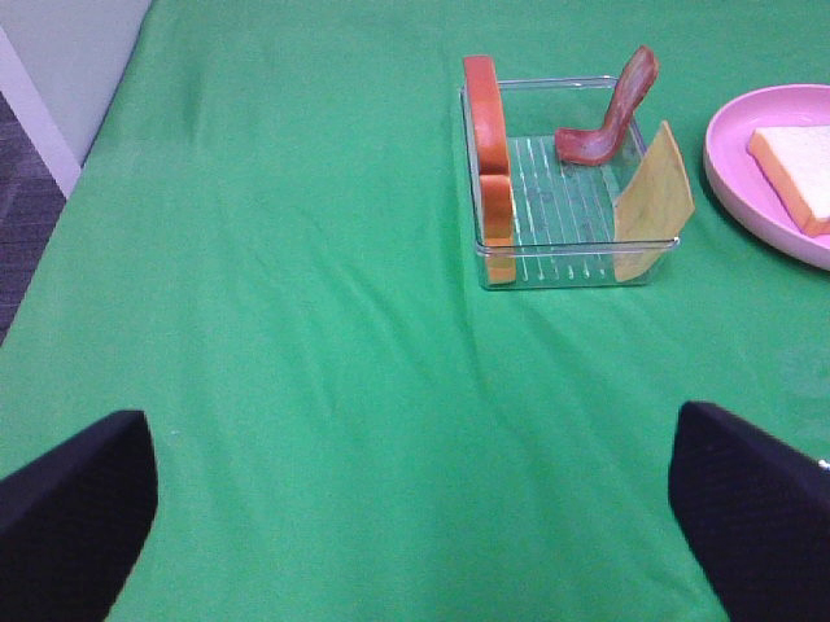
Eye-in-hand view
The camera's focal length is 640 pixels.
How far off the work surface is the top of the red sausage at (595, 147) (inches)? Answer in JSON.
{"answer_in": 3}

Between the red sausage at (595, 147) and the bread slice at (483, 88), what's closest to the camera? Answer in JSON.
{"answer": "bread slice"}

